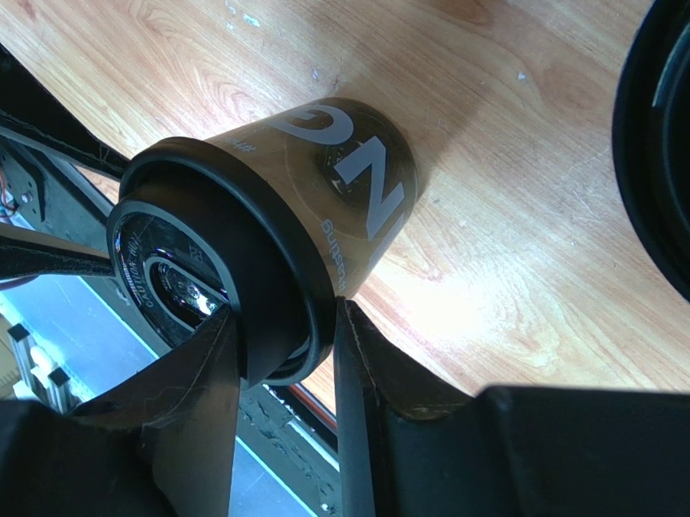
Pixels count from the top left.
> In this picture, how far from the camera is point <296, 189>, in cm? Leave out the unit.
13.7
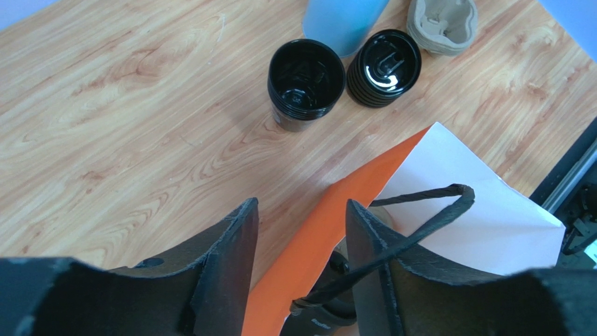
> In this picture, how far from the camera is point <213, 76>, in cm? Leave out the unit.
45.2
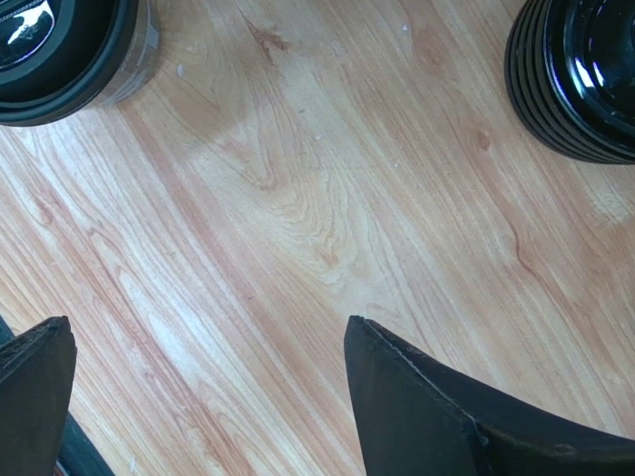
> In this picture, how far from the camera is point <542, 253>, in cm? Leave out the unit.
30.5
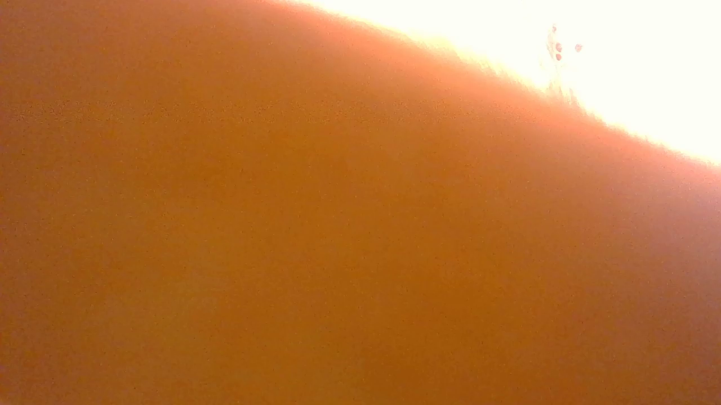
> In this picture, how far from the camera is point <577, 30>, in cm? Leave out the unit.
19.0
